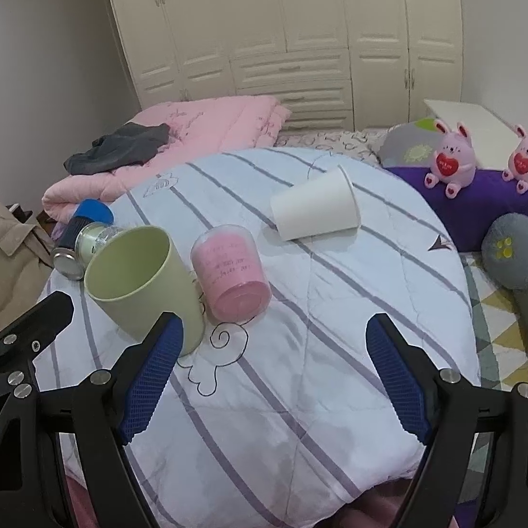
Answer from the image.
Question: Which is farther away in this picture, the paper cup near <319, 205> or the beige jacket?
Options: the beige jacket | the paper cup
Answer: the beige jacket

Question: The paper cup near <319, 205>: how long?
Options: 4.1 cm | 34.4 cm | 8.4 cm | 17.0 cm
Answer: 8.4 cm

Question: Before I do anything, I need to know how wide the paper cup near <319, 205> is.
Options: 9.0 cm | 5.6 cm | 23.2 cm | 14.5 cm
Answer: 5.6 cm

Question: distance from camera to the cloth near <133, 145>?
Options: 395.1 cm | 198.2 cm | 99.4 cm
Answer: 99.4 cm

Question: How far is it from the paper cup near <319, 205> over to the cloth near <133, 145>?
Options: 96.7 cm | 178.7 cm
Answer: 96.7 cm

